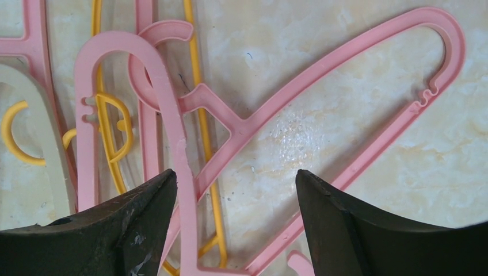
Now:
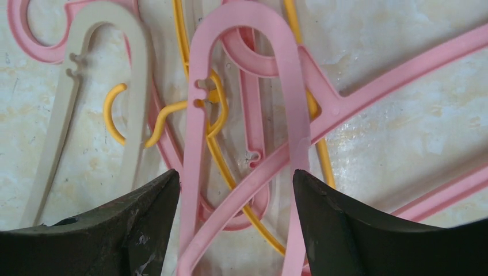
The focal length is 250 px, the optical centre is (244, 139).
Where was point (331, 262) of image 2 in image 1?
on the gripper
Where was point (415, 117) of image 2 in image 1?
[339, 146]
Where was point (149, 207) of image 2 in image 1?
on the gripper
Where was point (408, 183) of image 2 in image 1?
hidden
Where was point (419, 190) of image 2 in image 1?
hidden
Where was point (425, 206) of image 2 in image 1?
hidden
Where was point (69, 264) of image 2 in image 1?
on the gripper
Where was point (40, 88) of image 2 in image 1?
out of view
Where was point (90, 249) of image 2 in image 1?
on the gripper
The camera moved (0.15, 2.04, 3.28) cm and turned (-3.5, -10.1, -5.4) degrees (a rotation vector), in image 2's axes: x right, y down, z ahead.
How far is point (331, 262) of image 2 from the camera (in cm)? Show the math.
Match in image 1: it moves with the camera, so can't triangulate
Depth by eye: about 8.9 cm
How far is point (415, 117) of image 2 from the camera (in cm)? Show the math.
Match in image 1: (339, 146)
Lens distortion: small
Without the rotation = (339, 146) rotated by (3.5, 10.1, 5.4) degrees = (393, 143)
Disparity in y = 143 - 117 = 26 px
Pixels from centre = 143 - 139 = 4 px
Depth = (focal length * move down - pixels from centre * move ahead) / disparity = (250 * 2.04 - 4 * 3.28) / 26 = (510 - 13.12) / 26 = 496.88 / 26 = 19.1 cm
